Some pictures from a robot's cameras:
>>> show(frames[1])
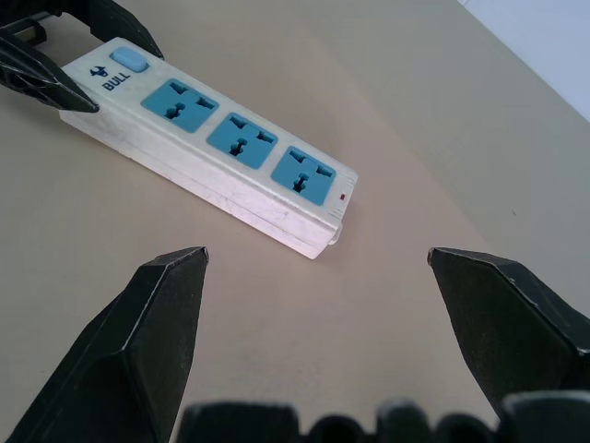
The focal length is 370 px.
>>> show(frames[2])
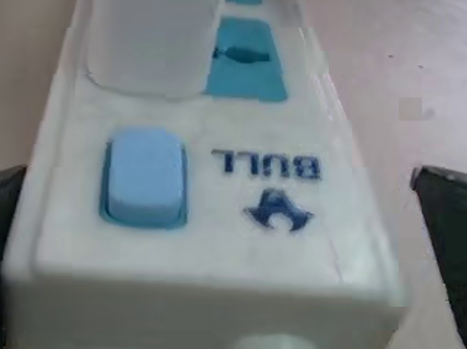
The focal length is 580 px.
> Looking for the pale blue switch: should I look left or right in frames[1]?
Left
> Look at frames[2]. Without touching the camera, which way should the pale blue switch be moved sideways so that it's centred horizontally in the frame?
Right
